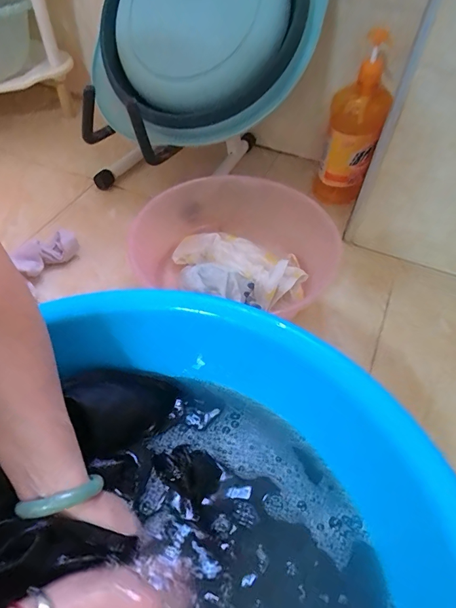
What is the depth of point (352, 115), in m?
0.617
